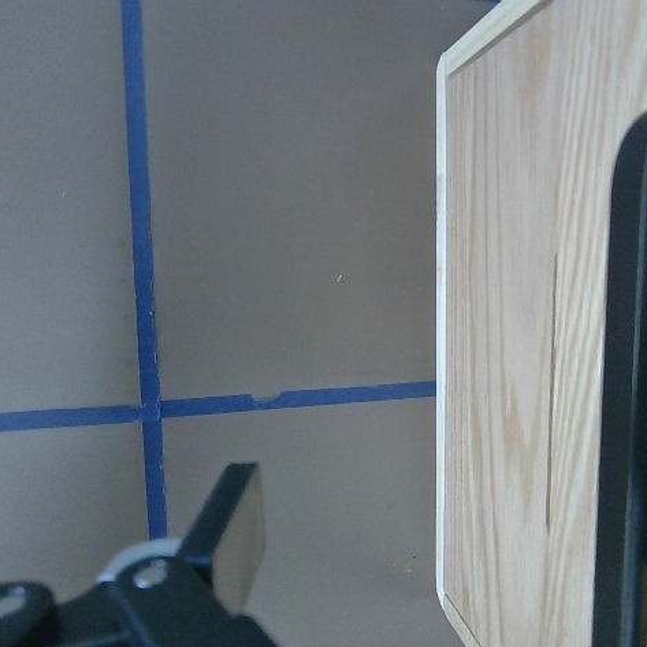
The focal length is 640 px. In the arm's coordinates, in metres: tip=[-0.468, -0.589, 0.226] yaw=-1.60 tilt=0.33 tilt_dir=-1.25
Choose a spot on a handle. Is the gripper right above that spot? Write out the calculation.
Handle: pixel (627, 383)
Where the gripper would land: (318, 358)
Offset right in the image ≈ 0.029 m
Offset up in the image ≈ 0.028 m (as if seen from straight overhead; perspective puts the point's pixel below the landing spot)
Image right, in the arm's axes = (cos(yaw), sin(yaw)) = (cos(-1.60), sin(-1.60)) = (-0.029, -1.000)
Image up, in the arm's axes = (-sin(yaw), cos(yaw)) = (1.000, -0.029)
Move = offset right × image right + offset up × image up = 0.029 × (-0.029, -1.000) + 0.028 × (1.000, -0.029) = (0.027, -0.030) m
New position = tip + move = (-0.468, -0.589) + (0.027, -0.030) = (-0.441, -0.619) m
Distance to move = √(0.027² + (-0.030)²) = 0.040 m
Lined up (within 0.02 m)? 0.040 ≥ 0.02, so no
